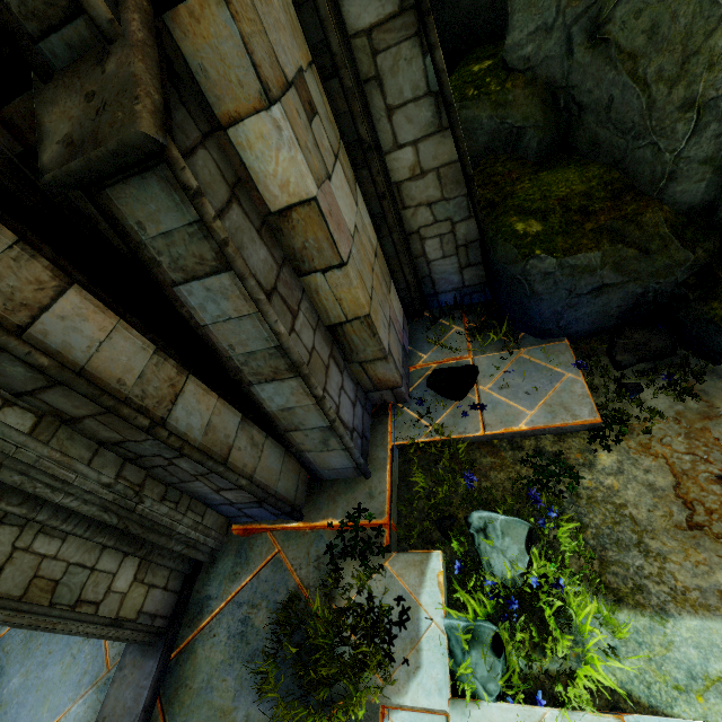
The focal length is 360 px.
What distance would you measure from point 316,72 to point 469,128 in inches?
113

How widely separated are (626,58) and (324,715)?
653cm

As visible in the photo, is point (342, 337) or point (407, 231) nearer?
point (342, 337)

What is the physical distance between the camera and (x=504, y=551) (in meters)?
3.21

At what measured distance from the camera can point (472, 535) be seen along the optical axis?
344 centimetres

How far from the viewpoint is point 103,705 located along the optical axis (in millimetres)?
3402

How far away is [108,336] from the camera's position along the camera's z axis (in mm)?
2641

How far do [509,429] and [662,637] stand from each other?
1940mm

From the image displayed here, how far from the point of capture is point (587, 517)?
334 centimetres

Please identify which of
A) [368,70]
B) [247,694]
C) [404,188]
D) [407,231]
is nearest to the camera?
[247,694]

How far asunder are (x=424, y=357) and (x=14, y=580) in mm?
4520

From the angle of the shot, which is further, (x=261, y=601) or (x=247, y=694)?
(x=261, y=601)

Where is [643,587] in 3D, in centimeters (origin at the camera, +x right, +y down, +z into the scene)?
(228, 182, 291)

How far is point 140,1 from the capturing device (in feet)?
6.26

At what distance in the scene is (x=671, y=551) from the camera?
2986 mm

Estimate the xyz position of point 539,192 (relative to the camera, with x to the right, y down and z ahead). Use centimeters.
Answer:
(213, -201, 430)

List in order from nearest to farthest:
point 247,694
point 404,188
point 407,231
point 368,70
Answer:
point 247,694 → point 368,70 → point 404,188 → point 407,231

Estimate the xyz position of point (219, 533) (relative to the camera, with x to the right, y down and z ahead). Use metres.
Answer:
(-1.63, 1.98, 4.15)

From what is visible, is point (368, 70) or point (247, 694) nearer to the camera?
point (247, 694)

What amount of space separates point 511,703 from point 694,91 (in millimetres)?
5203

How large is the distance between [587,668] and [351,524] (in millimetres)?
2195

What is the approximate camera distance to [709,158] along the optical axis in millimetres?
3396

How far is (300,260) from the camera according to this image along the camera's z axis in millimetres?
3211
